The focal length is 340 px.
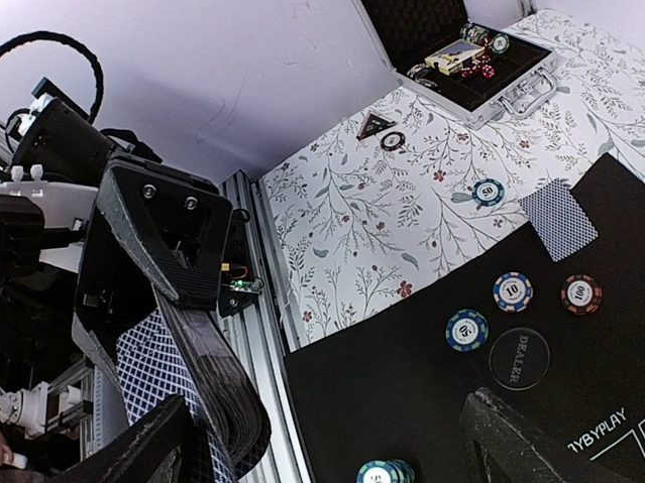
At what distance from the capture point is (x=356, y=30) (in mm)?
536

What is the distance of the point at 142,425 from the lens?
0.070 meters

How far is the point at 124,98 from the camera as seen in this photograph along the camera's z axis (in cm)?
50.3

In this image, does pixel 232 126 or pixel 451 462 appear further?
pixel 232 126

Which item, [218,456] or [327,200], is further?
[327,200]

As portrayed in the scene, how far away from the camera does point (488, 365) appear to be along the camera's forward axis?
0.291 meters

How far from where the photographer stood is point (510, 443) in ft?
0.202

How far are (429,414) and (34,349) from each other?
3488mm

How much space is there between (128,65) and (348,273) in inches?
19.47

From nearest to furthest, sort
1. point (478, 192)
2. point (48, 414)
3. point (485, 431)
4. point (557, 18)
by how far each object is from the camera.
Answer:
point (485, 431)
point (478, 192)
point (557, 18)
point (48, 414)

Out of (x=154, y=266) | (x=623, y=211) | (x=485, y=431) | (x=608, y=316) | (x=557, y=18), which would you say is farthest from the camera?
(x=557, y=18)

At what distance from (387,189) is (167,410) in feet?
1.404

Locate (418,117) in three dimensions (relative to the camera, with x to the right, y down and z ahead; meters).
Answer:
(0.152, -0.197, 0.509)

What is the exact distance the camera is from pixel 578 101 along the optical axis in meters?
0.369

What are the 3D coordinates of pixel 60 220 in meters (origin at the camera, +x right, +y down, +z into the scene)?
(-0.135, -0.011, 0.142)

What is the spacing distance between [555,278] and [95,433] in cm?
82.9

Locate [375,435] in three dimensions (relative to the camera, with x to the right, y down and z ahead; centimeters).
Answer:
(5.4, 19.6, 30.8)

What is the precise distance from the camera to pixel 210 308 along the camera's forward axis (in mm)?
105

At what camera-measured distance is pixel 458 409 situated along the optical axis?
0.930 ft

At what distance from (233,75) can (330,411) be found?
54.3cm

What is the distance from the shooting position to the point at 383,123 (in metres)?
0.533

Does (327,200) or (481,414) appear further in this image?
(327,200)

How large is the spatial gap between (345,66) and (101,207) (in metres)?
0.571
